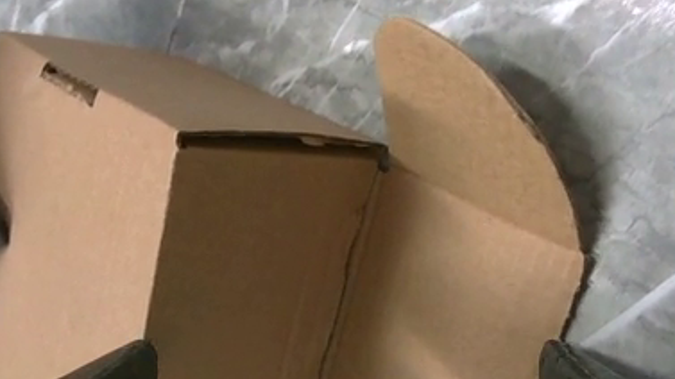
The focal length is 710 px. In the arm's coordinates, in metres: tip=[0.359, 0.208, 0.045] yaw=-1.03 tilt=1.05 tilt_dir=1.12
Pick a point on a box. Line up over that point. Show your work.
Box: pixel (348, 301)
Where the gripper would land: (429, 343)
Gap right in the picture ≈ -0.025 m
Gap up in the picture ≈ 0.008 m
Picture right, in the arm's axes = (cos(yaw), sin(yaw)) = (cos(-1.03), sin(-1.03)) = (0.515, -0.857)
Picture up, in the arm's axes = (-sin(yaw), cos(yaw)) = (0.857, 0.515)
Move = gap right · picture right + gap up · picture up = -0.025 · (0.515, -0.857) + 0.008 · (0.857, 0.515) = (-0.006, 0.026) m
Target = tip + move = (0.359, 0.208) + (-0.006, 0.026) = (0.353, 0.234) m
Length of the move = √((-0.006)² + 0.026²) = 0.027 m
Lined up already (within 0.02 m)? 0.027 ≥ 0.02, so no
